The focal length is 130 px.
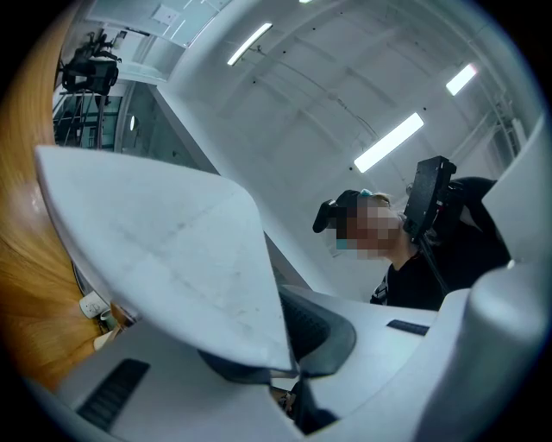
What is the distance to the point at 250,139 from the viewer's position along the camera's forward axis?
2.526 meters

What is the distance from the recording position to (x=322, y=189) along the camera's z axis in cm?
233.4

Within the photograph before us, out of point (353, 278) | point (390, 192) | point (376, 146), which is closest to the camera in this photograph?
point (376, 146)

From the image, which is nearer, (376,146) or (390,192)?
(376,146)

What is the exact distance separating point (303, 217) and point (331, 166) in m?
1.098

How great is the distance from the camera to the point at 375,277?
82.63 inches

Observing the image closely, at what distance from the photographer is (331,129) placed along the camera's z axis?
1920mm

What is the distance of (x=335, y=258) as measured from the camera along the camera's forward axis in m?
2.318

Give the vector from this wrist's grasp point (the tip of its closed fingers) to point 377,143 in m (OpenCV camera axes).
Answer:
(1.170, -0.943, 1.032)

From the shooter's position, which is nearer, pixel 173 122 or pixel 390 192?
pixel 173 122

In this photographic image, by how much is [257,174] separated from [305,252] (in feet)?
5.231

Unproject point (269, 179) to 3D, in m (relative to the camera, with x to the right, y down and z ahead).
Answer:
(-0.110, -0.796, 2.468)

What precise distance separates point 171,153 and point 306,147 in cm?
345.8

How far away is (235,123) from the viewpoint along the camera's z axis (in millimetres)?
2488

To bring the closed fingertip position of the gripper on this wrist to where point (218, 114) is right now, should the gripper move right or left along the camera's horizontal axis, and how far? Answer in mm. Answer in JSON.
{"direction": "left", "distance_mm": 1384}

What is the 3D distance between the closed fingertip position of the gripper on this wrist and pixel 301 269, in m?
1.563

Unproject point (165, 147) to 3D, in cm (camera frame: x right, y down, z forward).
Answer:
(-308.1, -206.5, 270.8)

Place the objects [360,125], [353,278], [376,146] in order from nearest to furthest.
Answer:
1. [376,146]
2. [360,125]
3. [353,278]

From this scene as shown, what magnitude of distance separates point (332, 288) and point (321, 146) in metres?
2.478

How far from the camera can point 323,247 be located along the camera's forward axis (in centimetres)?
232.2

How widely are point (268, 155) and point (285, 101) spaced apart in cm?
116.9

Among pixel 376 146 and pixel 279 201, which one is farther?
pixel 279 201

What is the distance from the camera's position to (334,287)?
1968 millimetres

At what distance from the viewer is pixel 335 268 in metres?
2.204

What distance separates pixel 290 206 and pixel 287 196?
26.3cm

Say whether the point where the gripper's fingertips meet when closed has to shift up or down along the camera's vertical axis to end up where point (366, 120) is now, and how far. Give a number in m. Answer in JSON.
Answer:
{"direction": "up", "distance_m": 1.424}

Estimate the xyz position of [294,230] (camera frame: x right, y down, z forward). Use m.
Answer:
(0.317, 0.167, 2.106)
